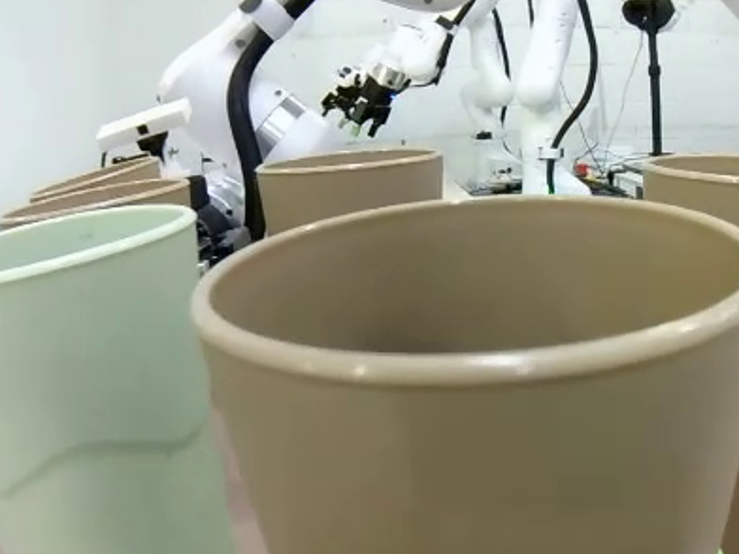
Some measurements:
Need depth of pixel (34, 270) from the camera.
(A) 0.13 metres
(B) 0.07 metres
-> A
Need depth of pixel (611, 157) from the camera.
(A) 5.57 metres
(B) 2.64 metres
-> B
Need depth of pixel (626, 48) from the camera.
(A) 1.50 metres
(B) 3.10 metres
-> B
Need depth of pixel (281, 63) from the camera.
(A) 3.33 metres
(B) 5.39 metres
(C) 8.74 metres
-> A
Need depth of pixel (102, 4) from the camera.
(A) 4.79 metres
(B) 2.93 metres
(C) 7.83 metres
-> B
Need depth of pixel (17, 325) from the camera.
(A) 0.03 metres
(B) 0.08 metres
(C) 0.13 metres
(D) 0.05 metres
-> C
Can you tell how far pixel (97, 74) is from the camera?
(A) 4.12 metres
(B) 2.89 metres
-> B
